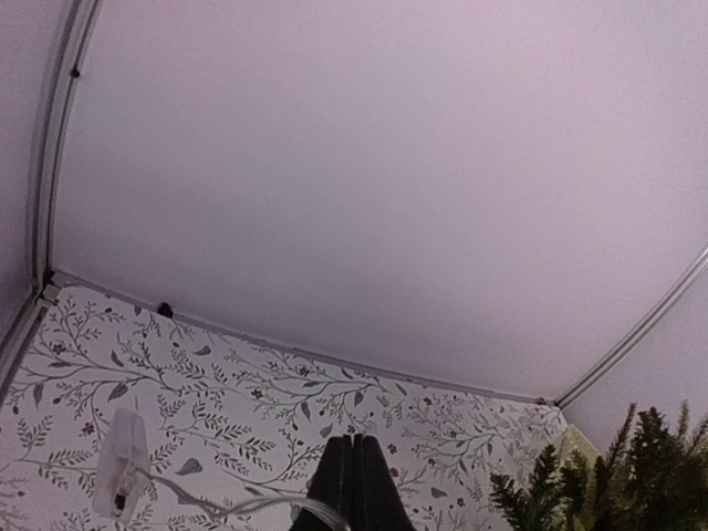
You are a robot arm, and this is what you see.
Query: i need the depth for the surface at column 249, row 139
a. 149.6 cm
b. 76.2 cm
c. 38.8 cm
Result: c
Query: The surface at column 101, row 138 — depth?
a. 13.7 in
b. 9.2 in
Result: a
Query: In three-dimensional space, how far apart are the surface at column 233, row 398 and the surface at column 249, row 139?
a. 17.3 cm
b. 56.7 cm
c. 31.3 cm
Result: c
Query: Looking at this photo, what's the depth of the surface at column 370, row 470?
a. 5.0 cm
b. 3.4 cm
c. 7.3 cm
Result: c
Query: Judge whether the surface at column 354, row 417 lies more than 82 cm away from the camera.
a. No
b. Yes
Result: a
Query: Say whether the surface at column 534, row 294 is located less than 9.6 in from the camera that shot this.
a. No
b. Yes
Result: a
